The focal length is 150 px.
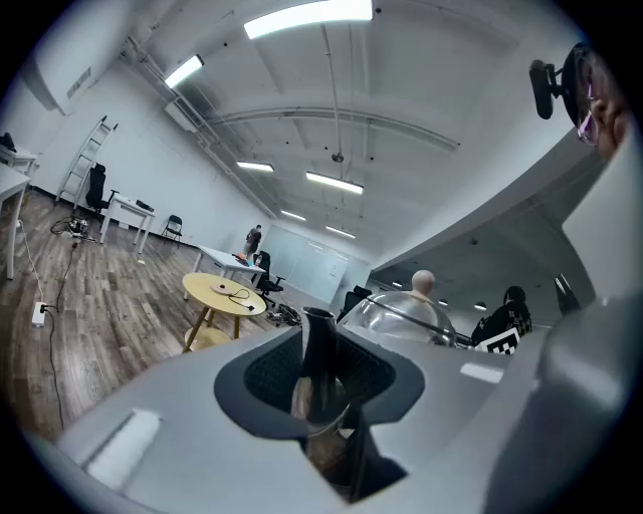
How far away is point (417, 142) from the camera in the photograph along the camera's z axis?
6.538 ft

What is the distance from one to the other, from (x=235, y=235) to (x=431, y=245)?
6601 mm

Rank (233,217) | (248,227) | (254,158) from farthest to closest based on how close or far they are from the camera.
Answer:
(248,227) > (233,217) > (254,158)

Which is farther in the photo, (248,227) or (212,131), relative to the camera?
(248,227)

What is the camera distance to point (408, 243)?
3061 millimetres

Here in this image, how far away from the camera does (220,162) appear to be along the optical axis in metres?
3.63

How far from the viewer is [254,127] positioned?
301.0cm

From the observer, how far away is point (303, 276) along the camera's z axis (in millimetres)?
6456

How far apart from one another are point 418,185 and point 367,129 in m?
1.73

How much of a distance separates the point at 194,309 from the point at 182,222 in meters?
3.65

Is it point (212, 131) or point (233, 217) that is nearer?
point (212, 131)

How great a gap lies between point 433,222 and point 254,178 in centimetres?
524.1

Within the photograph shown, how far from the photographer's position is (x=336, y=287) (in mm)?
6280

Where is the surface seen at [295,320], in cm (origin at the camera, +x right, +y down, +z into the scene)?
(-41.3, 119.0, 261.2)

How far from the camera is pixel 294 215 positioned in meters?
6.48

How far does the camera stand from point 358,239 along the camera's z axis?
6.55 m

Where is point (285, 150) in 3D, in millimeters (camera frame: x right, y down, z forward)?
(-879, -2835, 3551)
